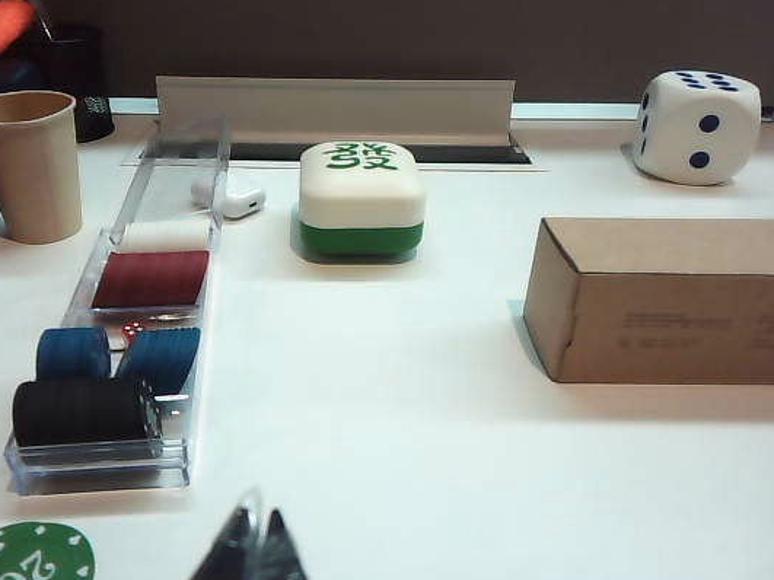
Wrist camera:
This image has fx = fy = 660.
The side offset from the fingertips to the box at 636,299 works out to 0.162m to the right.
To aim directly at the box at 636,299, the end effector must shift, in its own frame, down.
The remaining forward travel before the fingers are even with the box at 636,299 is 0.215m.
